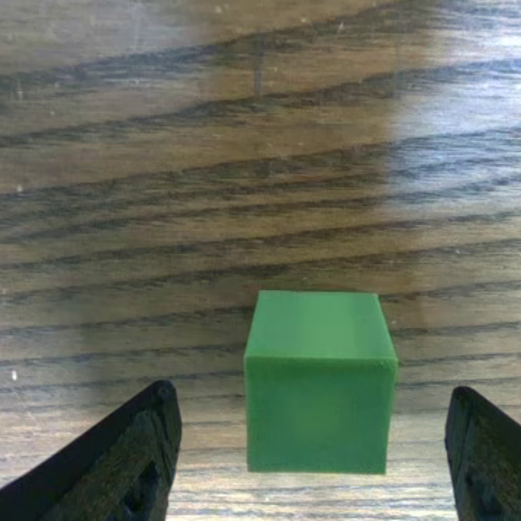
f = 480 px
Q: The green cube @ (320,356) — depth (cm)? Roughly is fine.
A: Somewhere near 8 cm.
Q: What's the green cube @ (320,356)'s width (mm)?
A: My estimate is 25 mm.
